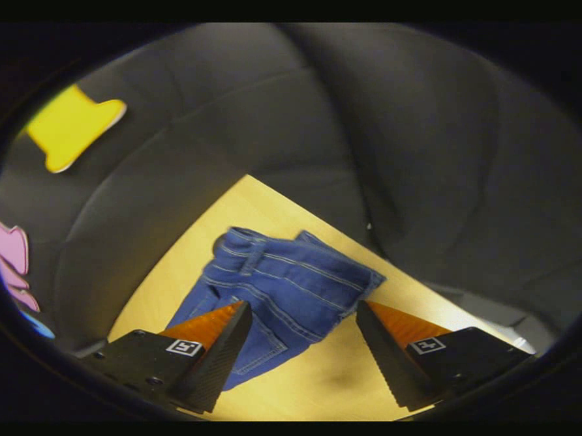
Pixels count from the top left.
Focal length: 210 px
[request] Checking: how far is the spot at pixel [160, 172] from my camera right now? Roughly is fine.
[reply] About 282mm.
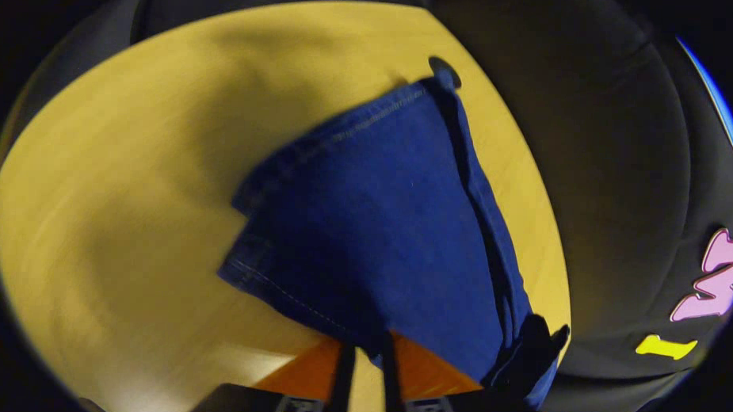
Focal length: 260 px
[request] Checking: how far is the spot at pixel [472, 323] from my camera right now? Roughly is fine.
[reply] About 185mm.
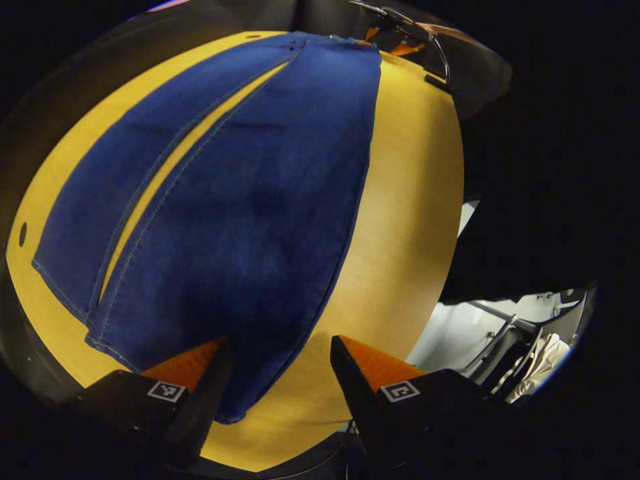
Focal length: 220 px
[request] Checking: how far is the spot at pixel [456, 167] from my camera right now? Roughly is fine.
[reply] About 208mm.
